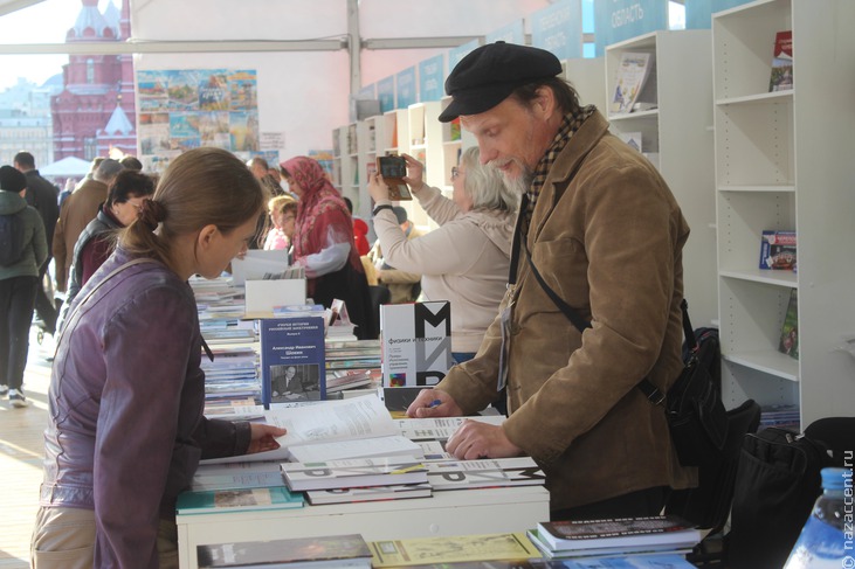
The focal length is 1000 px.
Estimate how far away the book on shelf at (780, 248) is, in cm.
438.7
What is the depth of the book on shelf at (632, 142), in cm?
511.7
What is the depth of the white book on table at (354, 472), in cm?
159.4
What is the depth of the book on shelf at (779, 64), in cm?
424.2
